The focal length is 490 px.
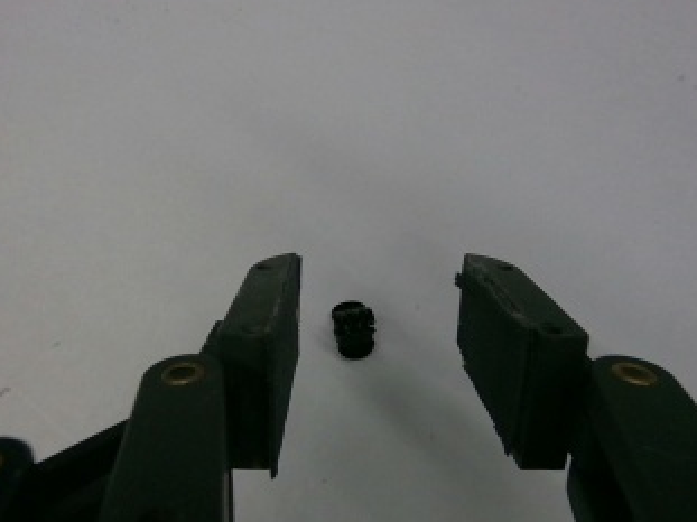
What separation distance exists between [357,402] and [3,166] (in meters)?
0.138

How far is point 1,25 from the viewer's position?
0.592ft

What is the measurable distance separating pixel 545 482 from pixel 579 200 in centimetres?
8.7

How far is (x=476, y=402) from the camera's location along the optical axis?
13.4 cm

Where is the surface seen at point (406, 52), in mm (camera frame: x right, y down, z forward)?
(21, -77, 180)

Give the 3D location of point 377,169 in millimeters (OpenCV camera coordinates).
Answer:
(9, -30, 161)

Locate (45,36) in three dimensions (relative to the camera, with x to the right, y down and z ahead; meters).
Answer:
(-0.113, -0.084, 0.179)

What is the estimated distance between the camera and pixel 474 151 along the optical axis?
16.4 centimetres

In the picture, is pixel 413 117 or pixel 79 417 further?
pixel 413 117

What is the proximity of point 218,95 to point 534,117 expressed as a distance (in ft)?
0.363

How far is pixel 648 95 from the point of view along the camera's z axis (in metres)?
0.175

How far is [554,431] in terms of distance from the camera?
7.3cm

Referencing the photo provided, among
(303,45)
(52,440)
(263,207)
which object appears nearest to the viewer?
(52,440)

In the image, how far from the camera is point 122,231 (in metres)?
0.150

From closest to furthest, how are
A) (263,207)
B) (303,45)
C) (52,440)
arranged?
(52,440) < (263,207) < (303,45)

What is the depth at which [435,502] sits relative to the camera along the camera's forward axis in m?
0.125

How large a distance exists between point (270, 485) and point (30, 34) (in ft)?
0.598

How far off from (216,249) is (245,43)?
0.274 feet

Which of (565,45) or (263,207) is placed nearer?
(263,207)

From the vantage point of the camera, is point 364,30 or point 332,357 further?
point 364,30

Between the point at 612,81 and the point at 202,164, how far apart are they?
149 millimetres

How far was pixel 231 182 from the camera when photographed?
158 mm

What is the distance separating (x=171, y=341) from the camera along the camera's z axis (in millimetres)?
138
